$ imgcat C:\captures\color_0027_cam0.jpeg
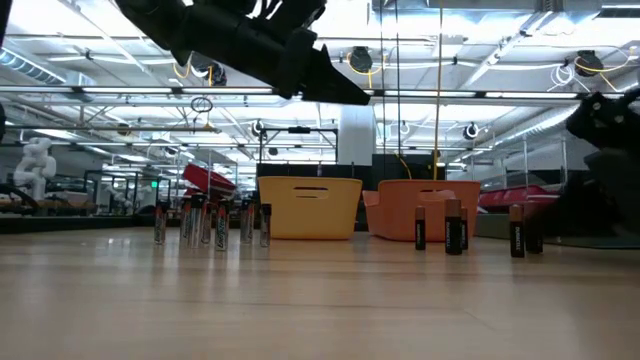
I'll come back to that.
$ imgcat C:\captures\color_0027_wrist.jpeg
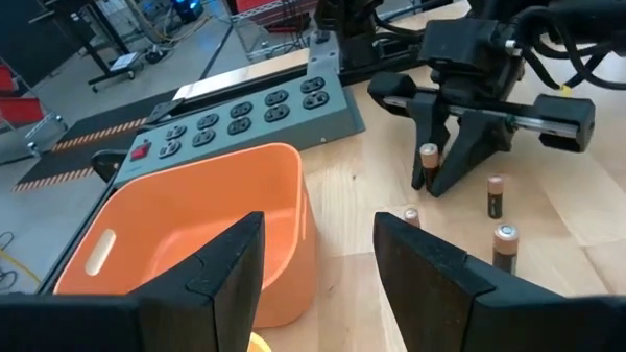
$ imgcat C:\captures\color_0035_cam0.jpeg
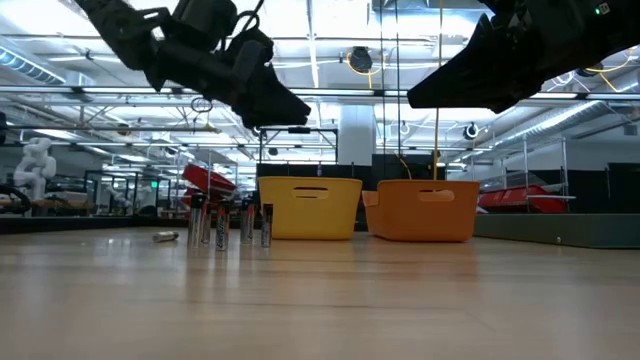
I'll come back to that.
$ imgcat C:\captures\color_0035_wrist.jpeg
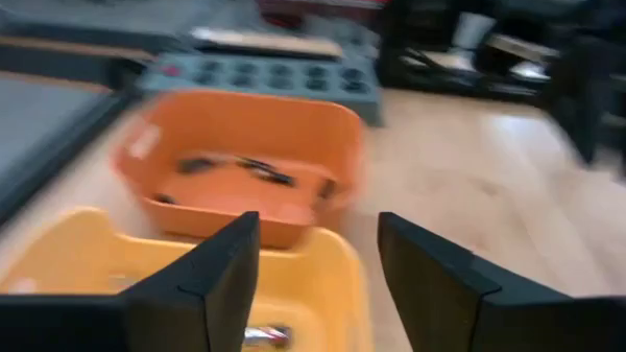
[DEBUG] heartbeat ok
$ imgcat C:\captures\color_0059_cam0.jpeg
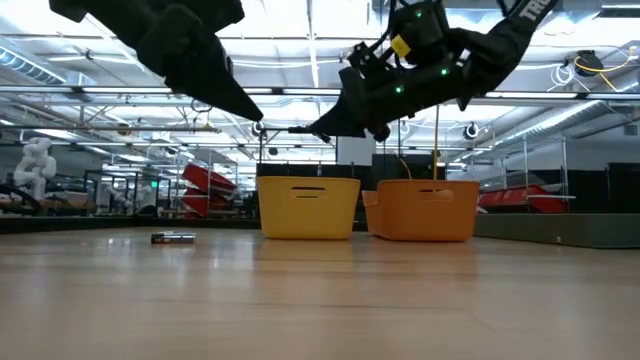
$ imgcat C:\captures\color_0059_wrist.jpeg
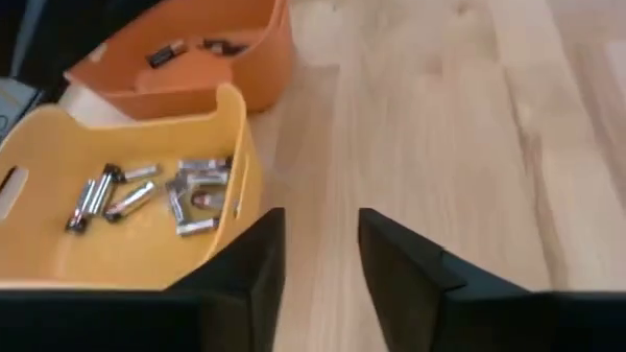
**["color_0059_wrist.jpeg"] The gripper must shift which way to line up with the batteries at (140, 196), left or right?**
left

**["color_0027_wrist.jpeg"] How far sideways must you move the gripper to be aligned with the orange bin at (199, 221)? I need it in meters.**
0.114 m to the left

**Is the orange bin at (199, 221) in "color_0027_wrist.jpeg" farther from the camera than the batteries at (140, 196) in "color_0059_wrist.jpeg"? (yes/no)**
yes

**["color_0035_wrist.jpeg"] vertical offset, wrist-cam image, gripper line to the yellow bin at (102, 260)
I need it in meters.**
0.093 m down

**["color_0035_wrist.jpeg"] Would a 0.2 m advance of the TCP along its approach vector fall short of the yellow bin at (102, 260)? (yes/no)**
no

